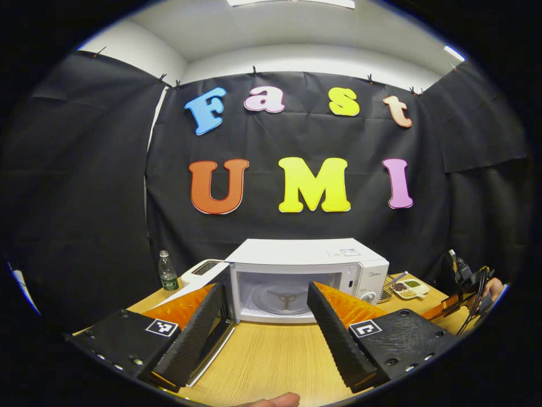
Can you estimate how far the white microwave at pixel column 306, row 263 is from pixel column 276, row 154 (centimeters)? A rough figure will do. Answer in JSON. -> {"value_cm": 62}
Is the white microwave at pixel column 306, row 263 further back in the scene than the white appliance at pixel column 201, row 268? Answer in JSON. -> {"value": false}
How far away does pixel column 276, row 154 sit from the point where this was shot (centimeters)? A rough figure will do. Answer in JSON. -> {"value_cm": 83}
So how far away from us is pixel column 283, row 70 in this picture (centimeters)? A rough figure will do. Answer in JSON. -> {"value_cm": 87}
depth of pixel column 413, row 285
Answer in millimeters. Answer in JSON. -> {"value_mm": 478}
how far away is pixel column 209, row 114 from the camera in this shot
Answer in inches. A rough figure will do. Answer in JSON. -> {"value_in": 34}
